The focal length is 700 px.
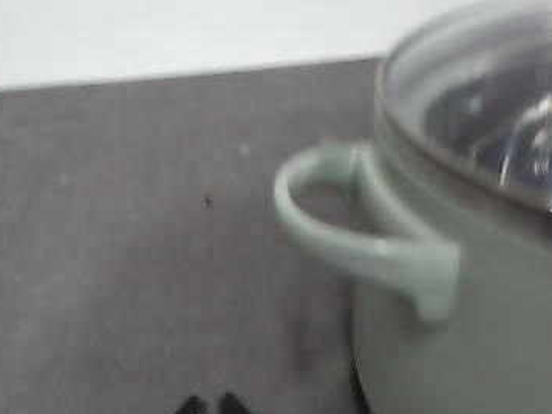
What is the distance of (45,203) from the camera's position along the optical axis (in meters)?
0.504

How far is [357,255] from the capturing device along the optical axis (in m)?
0.189

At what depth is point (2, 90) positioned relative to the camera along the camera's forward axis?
0.729 metres

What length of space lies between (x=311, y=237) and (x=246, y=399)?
0.492 ft

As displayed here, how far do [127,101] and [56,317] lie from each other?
36.1cm

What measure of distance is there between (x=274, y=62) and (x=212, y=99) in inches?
3.76

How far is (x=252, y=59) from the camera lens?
0.739 metres

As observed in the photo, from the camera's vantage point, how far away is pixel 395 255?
7.36 inches

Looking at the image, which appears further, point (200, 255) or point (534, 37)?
point (200, 255)

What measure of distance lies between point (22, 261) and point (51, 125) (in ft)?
0.807

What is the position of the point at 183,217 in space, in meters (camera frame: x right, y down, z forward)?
(-0.063, 0.007, 0.473)

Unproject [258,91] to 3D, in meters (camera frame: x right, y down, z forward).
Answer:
(-0.017, -0.113, 0.695)

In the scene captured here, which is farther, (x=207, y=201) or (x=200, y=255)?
(x=207, y=201)

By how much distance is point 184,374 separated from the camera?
1.096 ft

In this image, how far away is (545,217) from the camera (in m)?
0.164

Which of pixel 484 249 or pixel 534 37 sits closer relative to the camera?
pixel 484 249

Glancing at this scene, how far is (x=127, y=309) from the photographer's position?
0.383 m

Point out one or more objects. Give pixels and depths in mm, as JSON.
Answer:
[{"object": "steamer", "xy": [541, 325], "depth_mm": 172}]
